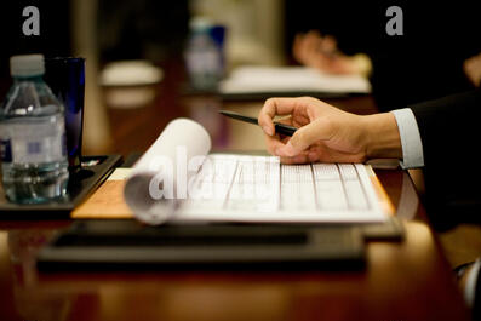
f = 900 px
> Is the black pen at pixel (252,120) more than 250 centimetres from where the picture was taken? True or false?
false
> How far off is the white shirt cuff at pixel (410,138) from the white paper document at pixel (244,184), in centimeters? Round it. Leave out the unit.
25
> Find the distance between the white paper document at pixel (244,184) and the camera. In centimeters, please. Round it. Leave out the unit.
97
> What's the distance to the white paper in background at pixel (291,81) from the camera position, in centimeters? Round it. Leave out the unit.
179
